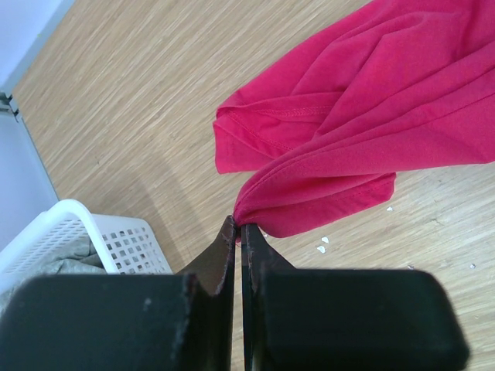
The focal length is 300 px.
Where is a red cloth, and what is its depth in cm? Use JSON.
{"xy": [384, 94], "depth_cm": 22.0}
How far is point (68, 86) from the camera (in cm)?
43.1
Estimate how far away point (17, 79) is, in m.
0.505
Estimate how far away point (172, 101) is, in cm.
35.7
